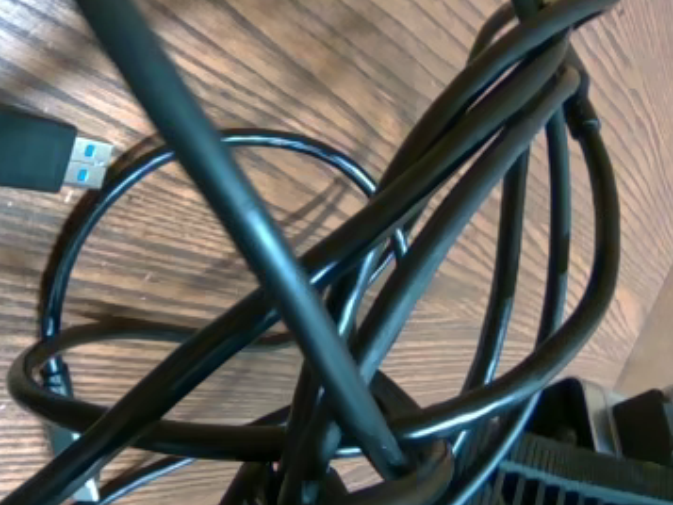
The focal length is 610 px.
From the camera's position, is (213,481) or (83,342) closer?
(83,342)

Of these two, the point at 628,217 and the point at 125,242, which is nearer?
the point at 125,242

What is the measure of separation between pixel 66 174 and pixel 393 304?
0.305 ft

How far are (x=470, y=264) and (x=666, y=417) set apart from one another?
0.151m

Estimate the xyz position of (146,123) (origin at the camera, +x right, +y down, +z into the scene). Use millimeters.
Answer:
(-49, -33, 154)

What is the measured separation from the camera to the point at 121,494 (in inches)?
7.50

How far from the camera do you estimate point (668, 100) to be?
0.516m

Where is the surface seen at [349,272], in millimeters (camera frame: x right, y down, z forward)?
(2, 3, 88)

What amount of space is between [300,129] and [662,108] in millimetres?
424

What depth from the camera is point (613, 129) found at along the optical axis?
439 mm

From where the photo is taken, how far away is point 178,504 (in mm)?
218

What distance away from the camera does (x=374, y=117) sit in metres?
0.226

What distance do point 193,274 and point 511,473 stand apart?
10.6cm

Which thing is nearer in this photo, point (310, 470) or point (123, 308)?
point (310, 470)

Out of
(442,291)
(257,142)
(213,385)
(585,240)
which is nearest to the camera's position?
(257,142)

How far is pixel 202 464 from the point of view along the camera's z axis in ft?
0.724

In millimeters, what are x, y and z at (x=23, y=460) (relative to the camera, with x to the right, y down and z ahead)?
(-86, 57, 159)

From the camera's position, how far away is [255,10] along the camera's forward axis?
0.169m

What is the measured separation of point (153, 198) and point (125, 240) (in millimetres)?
14

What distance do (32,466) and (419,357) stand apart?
0.211 metres

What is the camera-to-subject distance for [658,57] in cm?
45.6

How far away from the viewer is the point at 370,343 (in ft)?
0.284

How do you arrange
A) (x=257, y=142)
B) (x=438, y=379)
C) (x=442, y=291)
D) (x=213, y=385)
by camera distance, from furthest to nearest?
(x=438, y=379)
(x=442, y=291)
(x=213, y=385)
(x=257, y=142)
